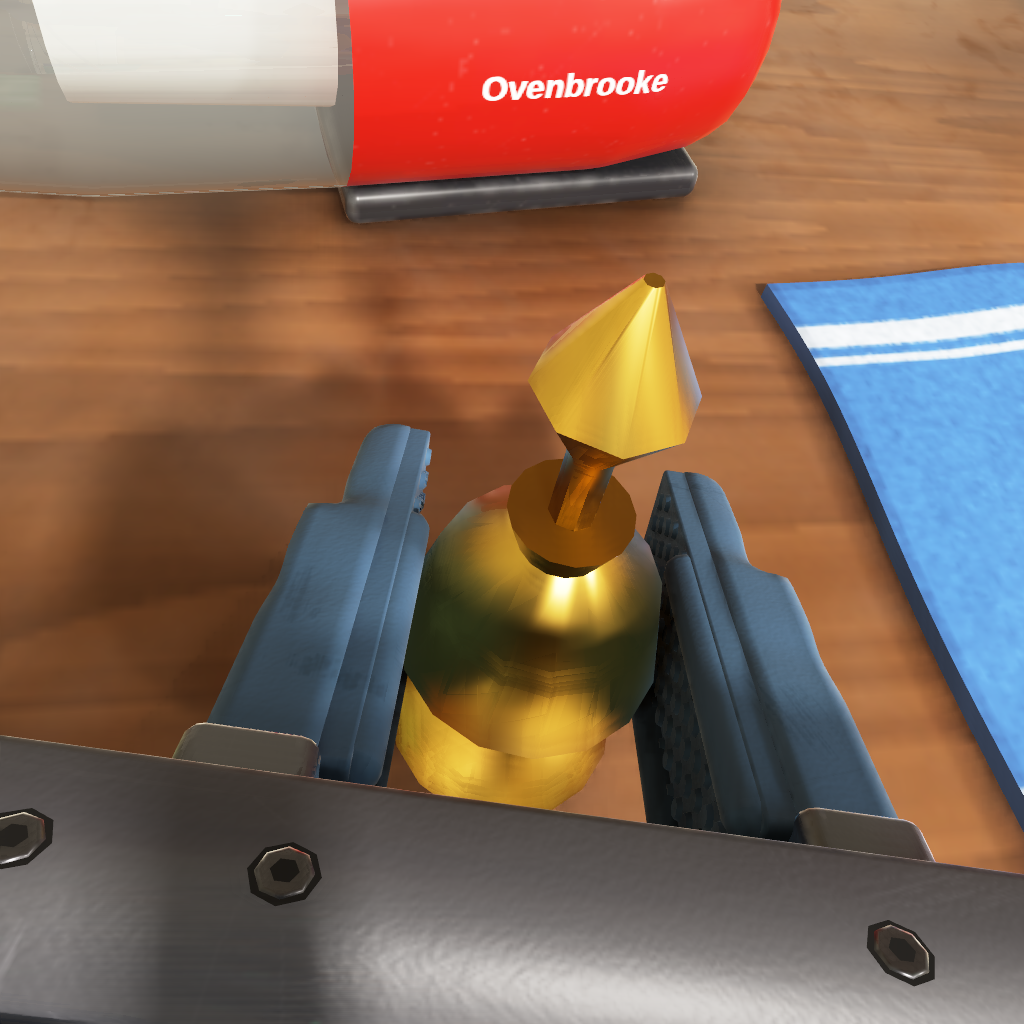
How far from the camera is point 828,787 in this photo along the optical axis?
87 mm

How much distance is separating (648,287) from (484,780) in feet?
0.310

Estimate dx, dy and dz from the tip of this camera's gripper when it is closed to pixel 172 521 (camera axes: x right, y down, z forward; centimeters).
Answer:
(-8.3, 0.1, 4.9)

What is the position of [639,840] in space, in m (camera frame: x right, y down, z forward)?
(0.010, 0.025, 0.066)

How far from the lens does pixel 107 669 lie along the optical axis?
180 millimetres

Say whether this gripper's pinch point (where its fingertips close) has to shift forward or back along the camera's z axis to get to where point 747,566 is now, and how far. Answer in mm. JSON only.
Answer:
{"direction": "back", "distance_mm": 31}

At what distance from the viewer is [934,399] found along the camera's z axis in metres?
0.255

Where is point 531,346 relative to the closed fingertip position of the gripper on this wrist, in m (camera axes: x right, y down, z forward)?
(0.002, -0.049, 0.098)

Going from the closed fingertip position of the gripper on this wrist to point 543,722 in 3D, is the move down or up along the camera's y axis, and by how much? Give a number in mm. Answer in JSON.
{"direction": "down", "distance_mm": 27}

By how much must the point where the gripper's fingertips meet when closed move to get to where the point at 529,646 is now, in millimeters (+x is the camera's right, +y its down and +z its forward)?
(-2, 16, -45)

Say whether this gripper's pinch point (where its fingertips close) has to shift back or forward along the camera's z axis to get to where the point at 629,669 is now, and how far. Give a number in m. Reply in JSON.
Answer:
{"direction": "back", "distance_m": 0.039}

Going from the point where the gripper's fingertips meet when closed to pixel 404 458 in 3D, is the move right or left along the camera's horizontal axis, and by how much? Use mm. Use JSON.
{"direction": "left", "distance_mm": 21}

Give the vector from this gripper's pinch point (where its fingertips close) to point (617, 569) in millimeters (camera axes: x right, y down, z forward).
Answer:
(10, 6, -42)

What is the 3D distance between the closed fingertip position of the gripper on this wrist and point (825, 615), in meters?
0.098

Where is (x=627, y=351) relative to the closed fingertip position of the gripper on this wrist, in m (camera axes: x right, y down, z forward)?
(0.007, -0.016, -0.075)

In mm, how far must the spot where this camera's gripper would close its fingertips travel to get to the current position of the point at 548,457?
77

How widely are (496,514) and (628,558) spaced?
18 mm

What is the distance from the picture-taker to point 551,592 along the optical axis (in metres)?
0.107

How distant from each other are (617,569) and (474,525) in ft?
0.066

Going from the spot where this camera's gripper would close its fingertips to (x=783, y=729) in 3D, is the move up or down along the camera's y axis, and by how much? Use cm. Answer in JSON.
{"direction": "down", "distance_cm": 2.2}
